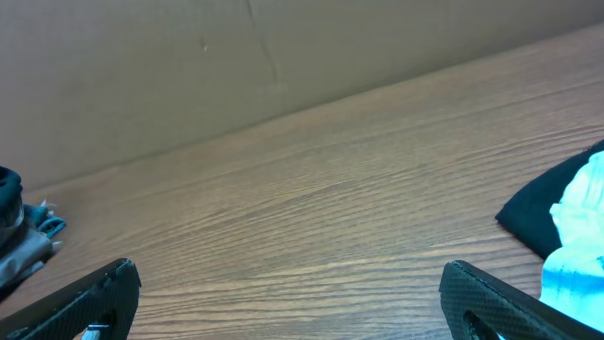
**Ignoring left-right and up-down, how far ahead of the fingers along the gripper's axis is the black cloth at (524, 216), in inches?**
5.9

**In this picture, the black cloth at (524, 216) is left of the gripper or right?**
right

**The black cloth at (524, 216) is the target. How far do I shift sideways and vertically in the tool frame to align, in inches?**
right by 7.6 / down by 3.2

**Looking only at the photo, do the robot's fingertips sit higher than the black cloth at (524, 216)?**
no

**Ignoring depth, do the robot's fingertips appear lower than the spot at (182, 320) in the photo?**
no

